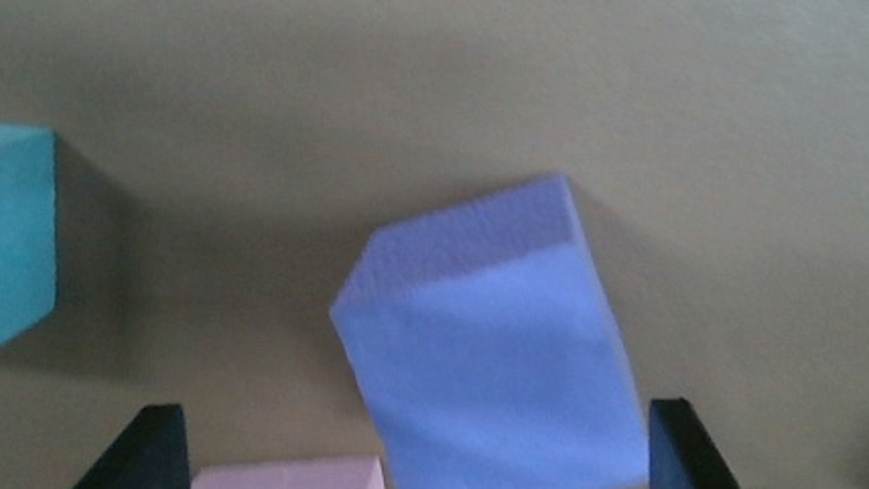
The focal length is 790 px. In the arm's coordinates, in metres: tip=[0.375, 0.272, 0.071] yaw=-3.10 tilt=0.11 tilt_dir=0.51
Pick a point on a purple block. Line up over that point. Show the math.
Purple block: at (474, 319)
Going straight down, the gripper lands at: (423, 403)
Error right in the image ≈ 0.012 m
Error up in the image ≈ 0.020 m
Image right, in the arm's axes = (cos(yaw), sin(yaw)) = (cos(-3.10), sin(-3.10)) = (-0.999, -0.042)
Image up, in the arm's axes = (-sin(yaw), cos(yaw)) = (0.042, -0.999)
Move = error right * image right + error up * image up = 0.012 * (-0.999, -0.042) + 0.020 * (0.042, -0.999) = (-0.011, -0.020) m
Goal = tip + move = (0.375, 0.272) + (-0.011, -0.020) = (0.364, 0.252) m
Length of the move = sqrt((-0.011)^2 + (-0.020)^2) = 0.023 m
Lined up before moving (within 0.02 m)? 0.023 >= 0.02, so no
